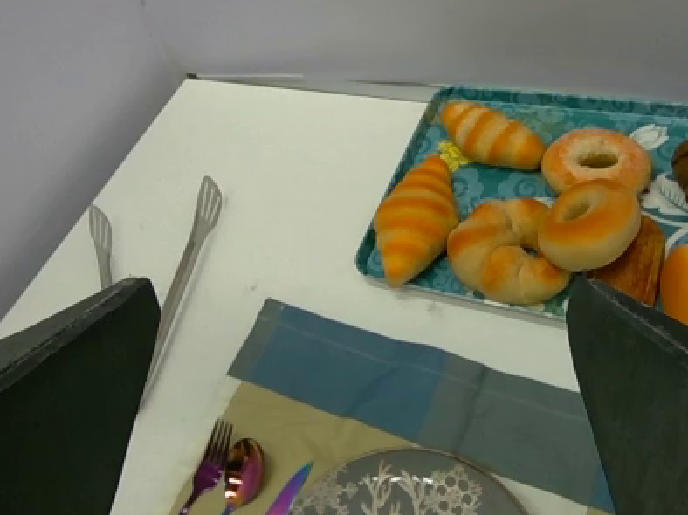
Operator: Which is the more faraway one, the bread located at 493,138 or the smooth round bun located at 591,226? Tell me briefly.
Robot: That would be the bread.
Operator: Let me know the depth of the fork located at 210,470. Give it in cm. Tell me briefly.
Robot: It's 58.4 cm away.
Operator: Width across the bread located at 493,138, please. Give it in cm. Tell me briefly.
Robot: roughly 5.4 cm
